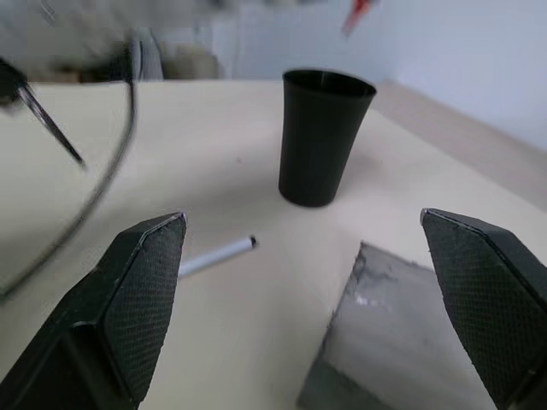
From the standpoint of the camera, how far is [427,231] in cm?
9.9

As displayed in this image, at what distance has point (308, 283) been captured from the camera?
0.246 metres

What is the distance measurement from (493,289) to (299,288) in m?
0.180

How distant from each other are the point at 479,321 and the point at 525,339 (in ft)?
0.042

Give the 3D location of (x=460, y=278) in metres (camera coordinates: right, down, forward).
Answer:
(0.046, 0.018, 0.081)

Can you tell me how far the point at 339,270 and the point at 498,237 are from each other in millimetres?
191

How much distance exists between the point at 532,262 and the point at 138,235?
3.22 inches

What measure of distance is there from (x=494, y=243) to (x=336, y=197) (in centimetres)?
27.8

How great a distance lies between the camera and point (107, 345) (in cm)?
5.7

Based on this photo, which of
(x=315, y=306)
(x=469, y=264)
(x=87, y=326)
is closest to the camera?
(x=87, y=326)

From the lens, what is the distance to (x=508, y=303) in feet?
0.209

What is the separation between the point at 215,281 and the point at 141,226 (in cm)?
16.8

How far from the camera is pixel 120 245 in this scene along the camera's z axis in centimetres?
7.2

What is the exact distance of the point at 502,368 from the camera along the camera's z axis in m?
0.065

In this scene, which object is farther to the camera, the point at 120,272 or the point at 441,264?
the point at 441,264

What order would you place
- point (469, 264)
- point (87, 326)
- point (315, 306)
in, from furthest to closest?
point (315, 306) > point (469, 264) > point (87, 326)

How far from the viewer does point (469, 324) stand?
0.076 meters

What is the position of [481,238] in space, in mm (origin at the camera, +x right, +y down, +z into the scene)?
(46, 7, 73)

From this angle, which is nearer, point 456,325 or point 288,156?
point 456,325

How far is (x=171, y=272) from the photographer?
0.289 feet

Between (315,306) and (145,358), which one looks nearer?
(145,358)

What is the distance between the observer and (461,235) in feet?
0.264

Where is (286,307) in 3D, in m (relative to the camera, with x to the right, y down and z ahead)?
(0.012, 0.070, 0.227)
